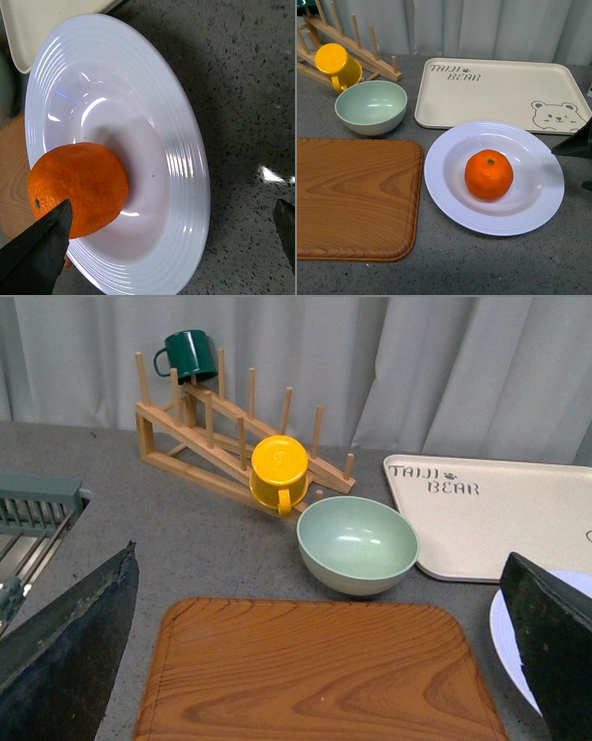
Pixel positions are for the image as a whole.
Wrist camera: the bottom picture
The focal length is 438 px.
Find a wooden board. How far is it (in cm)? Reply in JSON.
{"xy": [309, 676], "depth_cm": 39.1}
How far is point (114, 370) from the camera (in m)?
0.735
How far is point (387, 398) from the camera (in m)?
0.710
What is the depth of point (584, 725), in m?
0.075
